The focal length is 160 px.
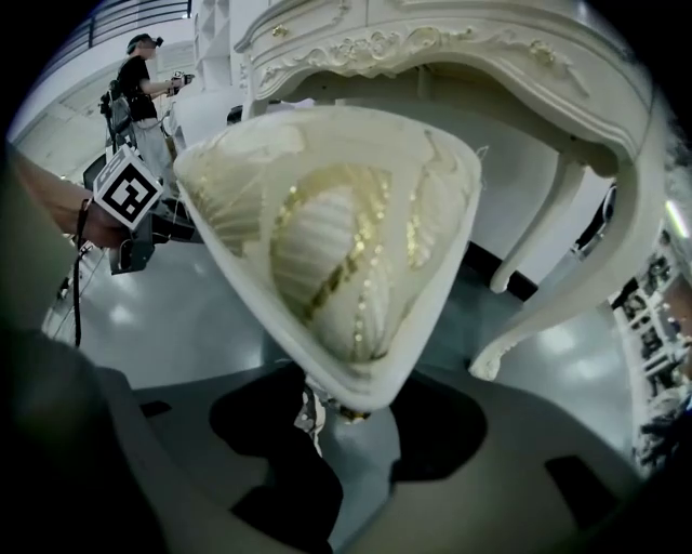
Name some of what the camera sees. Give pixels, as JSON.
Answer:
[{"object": "table", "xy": [453, 43]}]

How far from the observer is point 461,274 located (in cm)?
59.8

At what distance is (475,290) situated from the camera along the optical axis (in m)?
0.552

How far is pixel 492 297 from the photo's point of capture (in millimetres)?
535

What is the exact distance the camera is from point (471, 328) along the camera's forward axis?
1.545ft

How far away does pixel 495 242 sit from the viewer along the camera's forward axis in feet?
1.656

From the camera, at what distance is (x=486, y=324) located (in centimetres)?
47.6

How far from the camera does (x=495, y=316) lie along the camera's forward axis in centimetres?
49.0
